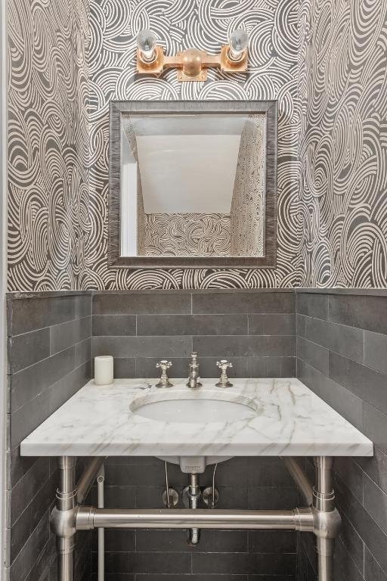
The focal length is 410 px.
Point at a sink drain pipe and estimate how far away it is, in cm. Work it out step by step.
Location: (193, 504)
Endpoints: (193, 474), (193, 545)
Size in the image = 545 − 474 = 71 px
Real size ≈ 19.6 cm
Distance = focal length × real size / size in the image = 410 × 19.6 / 71 = 113.2 cm
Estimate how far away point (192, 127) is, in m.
1.379
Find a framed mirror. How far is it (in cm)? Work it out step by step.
Location: (192, 184)
Endpoints: (109, 225), (275, 144)
Size in the image = √((275 − 109)² + (225 − 144)²) = 185 px
Real size ≈ 62.9 cm
Distance = focal length × real size / size in the image = 410 × 62.9 / 185 = 139.4 cm
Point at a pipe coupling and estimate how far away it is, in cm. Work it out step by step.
Location: (326, 523)
Endpoints: (312, 507), (336, 535)
Size in the image = √((336 − 312)² + (535 − 507)²) = 37 px
Real size ≈ 8.3 cm
Distance = focal length × real size / size in the image = 410 × 8.3 / 37 = 92.0 cm
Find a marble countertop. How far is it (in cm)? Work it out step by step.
Location: (248, 436)
Endpoints: (21, 445), (357, 430)
Size in the image = √((357 − 21)² + (445 − 430)²) = 336 px
Real size ≈ 78.2 cm
Distance = focal length × real size / size in the image = 410 × 78.2 / 336 = 95.4 cm
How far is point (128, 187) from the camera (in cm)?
139.2
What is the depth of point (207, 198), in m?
1.380
